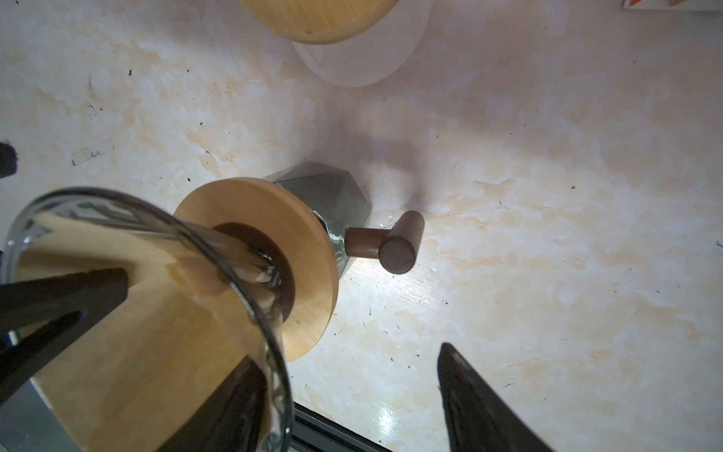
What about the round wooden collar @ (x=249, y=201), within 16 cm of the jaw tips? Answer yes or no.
yes
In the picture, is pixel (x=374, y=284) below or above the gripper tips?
above
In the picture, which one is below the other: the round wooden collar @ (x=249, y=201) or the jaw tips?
the jaw tips
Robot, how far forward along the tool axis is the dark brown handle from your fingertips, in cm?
4.6
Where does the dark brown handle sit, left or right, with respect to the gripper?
right
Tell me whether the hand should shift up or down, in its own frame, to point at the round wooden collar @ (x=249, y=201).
up
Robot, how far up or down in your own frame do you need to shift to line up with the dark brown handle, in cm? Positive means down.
-1.7
